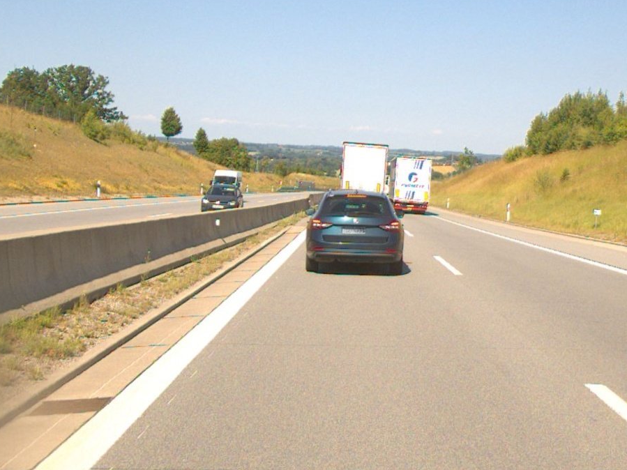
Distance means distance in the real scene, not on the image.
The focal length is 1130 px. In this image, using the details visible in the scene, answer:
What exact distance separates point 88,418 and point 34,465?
1308mm

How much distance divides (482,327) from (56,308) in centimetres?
473

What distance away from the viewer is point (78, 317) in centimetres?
1258

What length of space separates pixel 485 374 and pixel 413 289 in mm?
8058

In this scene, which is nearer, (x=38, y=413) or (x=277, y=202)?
(x=38, y=413)

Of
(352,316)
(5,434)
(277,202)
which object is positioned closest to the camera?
(5,434)

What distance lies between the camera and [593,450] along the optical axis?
6690mm

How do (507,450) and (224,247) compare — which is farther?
(224,247)

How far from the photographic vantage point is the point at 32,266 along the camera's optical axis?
39.2 ft

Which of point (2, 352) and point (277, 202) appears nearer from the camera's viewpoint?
point (2, 352)

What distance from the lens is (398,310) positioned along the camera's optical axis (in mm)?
14466

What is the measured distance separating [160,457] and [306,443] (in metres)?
0.90

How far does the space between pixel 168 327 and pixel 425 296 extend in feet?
16.2

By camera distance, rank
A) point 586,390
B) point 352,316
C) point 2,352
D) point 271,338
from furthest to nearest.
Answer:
point 352,316
point 271,338
point 2,352
point 586,390

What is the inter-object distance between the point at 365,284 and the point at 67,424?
1081 centimetres

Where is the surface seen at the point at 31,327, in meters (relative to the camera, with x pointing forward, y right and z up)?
(10.55, -2.58, -0.81)

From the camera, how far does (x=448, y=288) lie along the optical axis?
18012 millimetres

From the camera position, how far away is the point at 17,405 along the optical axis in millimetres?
8033

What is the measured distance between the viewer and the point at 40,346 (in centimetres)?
1002

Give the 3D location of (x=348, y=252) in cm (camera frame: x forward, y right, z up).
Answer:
(1852, 58, -28)

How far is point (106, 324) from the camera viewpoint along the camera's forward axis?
1219 cm

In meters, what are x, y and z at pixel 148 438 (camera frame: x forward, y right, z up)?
(7.15, -1.02, -1.21)

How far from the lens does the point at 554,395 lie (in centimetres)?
854
